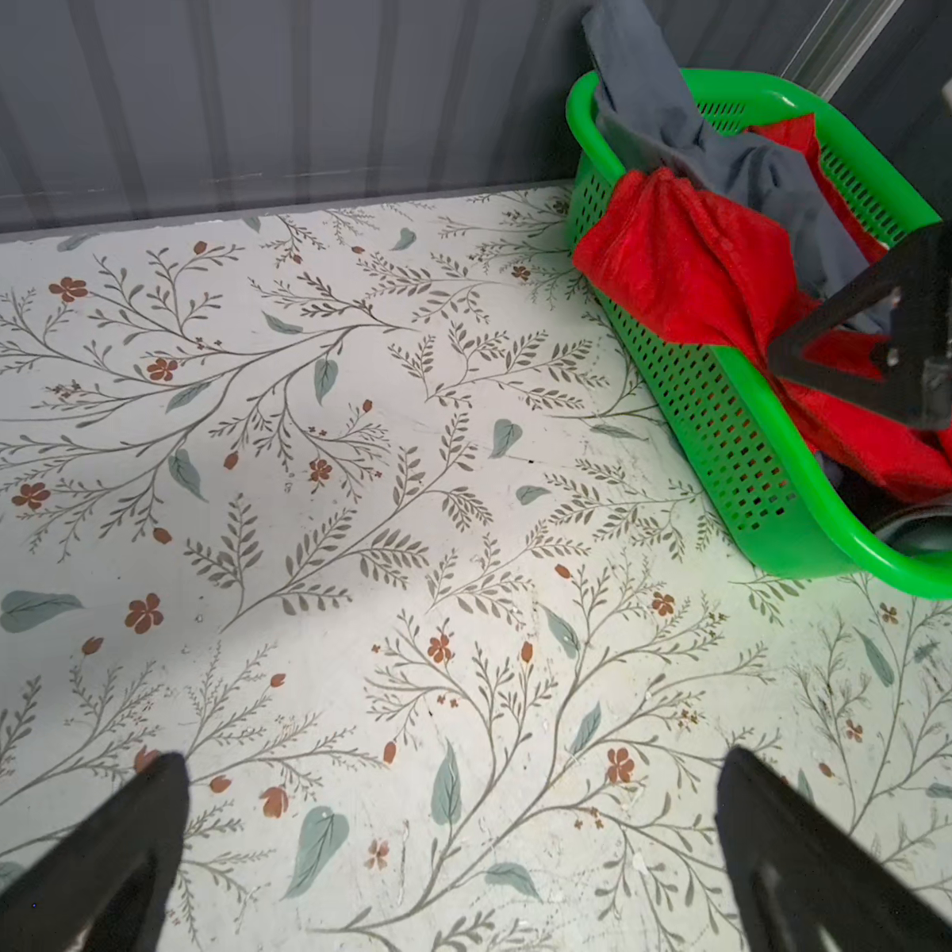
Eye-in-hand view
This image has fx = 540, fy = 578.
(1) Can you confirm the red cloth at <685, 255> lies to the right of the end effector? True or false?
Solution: true
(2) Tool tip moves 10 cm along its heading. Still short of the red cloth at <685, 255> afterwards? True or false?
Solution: true
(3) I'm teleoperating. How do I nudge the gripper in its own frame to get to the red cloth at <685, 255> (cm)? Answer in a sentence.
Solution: Move the gripper 12.9 cm to the right, 5.8 cm up and 24.2 cm forward.
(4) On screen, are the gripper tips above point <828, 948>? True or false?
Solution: True.
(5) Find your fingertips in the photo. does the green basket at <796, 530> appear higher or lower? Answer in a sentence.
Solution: In the photo, the green basket at <796, 530> appears higher than the fingertips.
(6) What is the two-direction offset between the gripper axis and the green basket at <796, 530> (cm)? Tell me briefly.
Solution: Shift 19.8 cm to the right and 7.2 cm down.
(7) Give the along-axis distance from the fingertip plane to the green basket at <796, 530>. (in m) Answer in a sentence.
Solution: For the fingertips to be even with the green basket at <796, 530>, the arm must advance 0.192 m.
